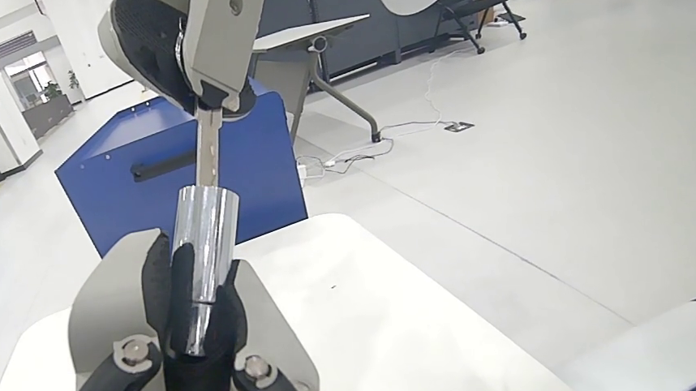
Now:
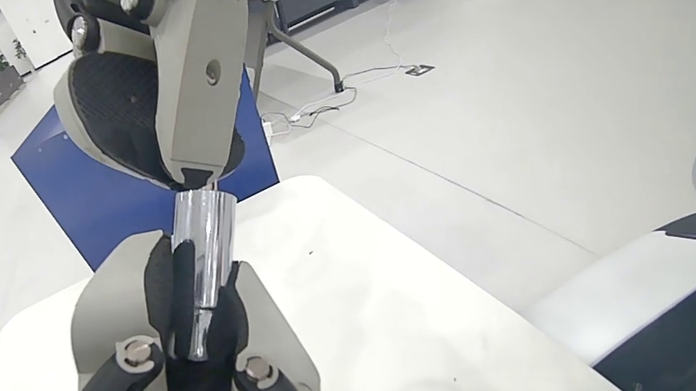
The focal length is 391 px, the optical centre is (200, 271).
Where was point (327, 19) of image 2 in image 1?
[369, 72]
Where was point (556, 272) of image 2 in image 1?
[589, 338]
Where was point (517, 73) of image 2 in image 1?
[558, 136]
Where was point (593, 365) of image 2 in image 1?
out of view
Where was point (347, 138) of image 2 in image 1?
[380, 186]
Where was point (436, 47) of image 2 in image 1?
[476, 106]
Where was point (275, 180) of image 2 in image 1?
[303, 216]
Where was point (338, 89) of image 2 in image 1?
[375, 139]
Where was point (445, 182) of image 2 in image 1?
[478, 237]
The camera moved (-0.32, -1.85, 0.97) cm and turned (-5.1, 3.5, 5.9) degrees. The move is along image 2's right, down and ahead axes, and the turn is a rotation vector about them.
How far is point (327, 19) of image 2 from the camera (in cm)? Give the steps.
In image 1: (369, 72)
Lens distortion: too large to triangulate
Estimated depth: about 379.8 cm
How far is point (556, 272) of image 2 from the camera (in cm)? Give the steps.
In image 1: (589, 338)
Lens distortion: too large to triangulate
Estimated depth: about 102.5 cm
